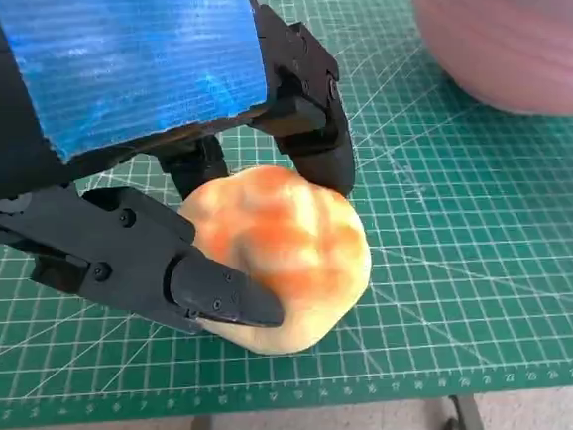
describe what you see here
a black robotic hand with blue tape on it is holding a round, bun-like object over a green cutting mat, with part of something pink and rounded in the top right corner.
Work out how far the bun near x=292, y=250 is from the camera's viewpoint. In metres, please. Number only.
0.131
What's the depth to the spot at x=500, y=156? In metres, please. Number only.
0.239
Check which of the spot at x=338, y=272 and the spot at x=564, y=66 is farther from the camera.
spot at x=564, y=66
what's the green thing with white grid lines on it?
it's a cutting mat.
